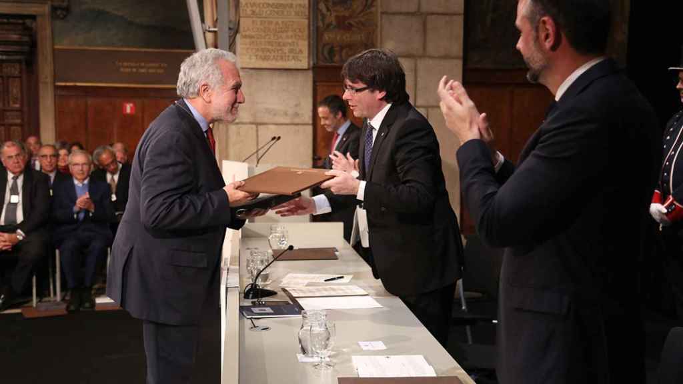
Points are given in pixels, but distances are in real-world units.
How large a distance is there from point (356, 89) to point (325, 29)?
3.96 meters

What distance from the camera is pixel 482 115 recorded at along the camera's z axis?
5.41 feet

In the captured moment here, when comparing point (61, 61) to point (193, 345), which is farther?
point (61, 61)

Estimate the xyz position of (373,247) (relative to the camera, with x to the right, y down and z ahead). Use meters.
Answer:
(0.13, 0.22, 2.82)

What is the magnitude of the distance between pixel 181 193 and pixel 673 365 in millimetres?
1645

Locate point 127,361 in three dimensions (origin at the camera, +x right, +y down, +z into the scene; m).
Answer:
(-1.47, 1.16, 4.89)

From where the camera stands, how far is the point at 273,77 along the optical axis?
6.48 metres

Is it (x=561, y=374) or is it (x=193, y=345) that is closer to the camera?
(x=561, y=374)

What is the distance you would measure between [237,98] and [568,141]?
162 centimetres

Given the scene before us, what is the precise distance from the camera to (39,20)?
12.7 m

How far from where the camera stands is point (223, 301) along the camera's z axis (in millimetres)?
2766

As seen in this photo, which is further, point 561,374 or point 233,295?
point 233,295

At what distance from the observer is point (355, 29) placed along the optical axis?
262 inches

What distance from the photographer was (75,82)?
1292 cm

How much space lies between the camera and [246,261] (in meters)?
3.35

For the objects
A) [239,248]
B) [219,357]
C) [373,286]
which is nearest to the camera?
[373,286]

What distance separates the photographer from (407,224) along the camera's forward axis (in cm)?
275

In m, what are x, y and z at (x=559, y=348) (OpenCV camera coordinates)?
(0.45, 0.33, 1.48)

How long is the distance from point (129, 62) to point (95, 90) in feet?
2.64

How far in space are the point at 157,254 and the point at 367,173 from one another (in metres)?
0.91

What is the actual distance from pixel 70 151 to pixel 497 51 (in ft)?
18.5

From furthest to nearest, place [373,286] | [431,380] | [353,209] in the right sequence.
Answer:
[353,209] → [373,286] → [431,380]

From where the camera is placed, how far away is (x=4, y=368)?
473 cm
